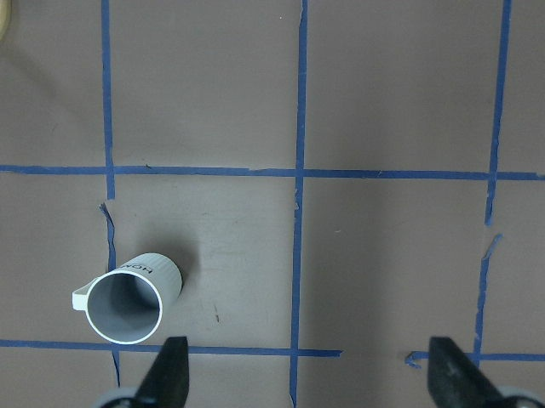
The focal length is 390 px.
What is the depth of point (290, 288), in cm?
51.8
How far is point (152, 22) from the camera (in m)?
0.483
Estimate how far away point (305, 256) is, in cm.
51.3
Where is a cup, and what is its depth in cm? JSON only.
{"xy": [123, 302], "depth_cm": 49.7}
